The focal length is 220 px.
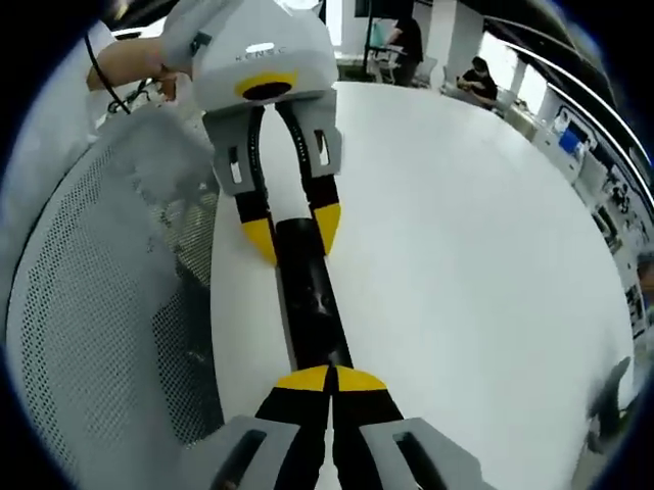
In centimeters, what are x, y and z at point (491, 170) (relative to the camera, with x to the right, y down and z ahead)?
(30.6, -16.9, 29.4)

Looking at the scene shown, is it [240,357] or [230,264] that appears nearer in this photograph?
[240,357]

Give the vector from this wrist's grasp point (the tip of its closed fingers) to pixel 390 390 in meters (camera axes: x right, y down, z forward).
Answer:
(0.034, 0.039, 0.004)

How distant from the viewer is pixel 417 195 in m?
0.237

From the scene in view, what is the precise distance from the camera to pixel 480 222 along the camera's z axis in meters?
0.220

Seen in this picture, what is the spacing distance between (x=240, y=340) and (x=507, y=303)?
254 millimetres

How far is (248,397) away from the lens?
0.126m

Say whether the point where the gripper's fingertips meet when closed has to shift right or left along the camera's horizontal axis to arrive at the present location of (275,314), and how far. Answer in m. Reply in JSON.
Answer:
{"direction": "left", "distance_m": 0.052}

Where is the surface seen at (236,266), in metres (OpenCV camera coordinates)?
(-0.082, 0.006, 0.183)

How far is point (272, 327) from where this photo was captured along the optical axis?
0.156 m

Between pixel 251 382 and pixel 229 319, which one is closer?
pixel 251 382

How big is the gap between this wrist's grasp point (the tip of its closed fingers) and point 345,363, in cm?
1.6

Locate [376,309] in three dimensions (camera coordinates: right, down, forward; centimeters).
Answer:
(3.8, 3.9, 16.5)

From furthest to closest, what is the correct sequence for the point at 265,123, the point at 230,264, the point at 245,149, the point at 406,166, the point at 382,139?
1. the point at 265,123
2. the point at 382,139
3. the point at 406,166
4. the point at 230,264
5. the point at 245,149

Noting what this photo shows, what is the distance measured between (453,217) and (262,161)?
26.0 centimetres

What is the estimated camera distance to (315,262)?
174 mm

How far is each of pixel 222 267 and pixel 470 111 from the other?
94.4cm

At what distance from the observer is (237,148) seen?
12.4 centimetres

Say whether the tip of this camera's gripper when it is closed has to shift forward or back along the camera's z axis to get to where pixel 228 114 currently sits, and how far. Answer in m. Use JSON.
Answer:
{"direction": "back", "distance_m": 0.021}

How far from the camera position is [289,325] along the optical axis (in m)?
0.153

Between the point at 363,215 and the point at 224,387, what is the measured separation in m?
0.202

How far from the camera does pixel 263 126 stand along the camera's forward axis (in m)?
0.341

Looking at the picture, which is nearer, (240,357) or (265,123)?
(240,357)

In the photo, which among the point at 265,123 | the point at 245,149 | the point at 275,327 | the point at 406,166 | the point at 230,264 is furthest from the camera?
the point at 265,123

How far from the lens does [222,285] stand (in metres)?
0.173

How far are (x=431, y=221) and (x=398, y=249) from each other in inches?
2.46

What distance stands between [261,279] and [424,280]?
14.3cm
